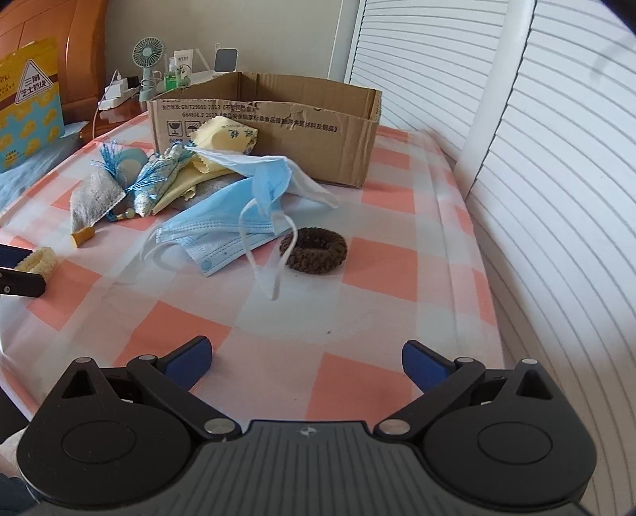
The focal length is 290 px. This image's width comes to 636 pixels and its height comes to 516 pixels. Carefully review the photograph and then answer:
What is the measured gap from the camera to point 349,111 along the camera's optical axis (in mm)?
455

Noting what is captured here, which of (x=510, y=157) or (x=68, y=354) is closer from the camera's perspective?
(x=68, y=354)

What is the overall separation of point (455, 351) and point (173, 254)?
213 millimetres

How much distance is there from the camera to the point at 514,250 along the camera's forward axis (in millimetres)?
315

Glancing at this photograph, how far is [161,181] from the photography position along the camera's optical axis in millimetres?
230

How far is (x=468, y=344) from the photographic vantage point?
0.180 metres

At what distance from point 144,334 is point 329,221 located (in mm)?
174

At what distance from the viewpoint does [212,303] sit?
18.5 centimetres

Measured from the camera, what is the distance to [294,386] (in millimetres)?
150

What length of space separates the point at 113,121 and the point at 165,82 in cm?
21.8

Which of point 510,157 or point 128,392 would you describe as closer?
point 128,392

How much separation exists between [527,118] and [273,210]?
1.127 feet

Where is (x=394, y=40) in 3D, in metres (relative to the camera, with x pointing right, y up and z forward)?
(0.227, 0.607, 0.576)

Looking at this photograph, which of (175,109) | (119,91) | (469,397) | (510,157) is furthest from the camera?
(119,91)

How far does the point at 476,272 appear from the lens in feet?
0.763

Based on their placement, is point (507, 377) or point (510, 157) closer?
point (507, 377)

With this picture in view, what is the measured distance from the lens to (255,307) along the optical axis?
187mm

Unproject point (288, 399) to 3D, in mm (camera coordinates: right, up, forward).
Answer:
(-10, -66, 144)

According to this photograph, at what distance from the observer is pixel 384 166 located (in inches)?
13.93

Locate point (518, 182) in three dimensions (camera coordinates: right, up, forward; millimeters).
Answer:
(266, 114, 295)

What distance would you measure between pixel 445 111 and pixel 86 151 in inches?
24.45

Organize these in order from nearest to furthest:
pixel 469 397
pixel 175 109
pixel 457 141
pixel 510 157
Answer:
pixel 469 397
pixel 175 109
pixel 510 157
pixel 457 141

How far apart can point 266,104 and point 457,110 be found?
0.382 m
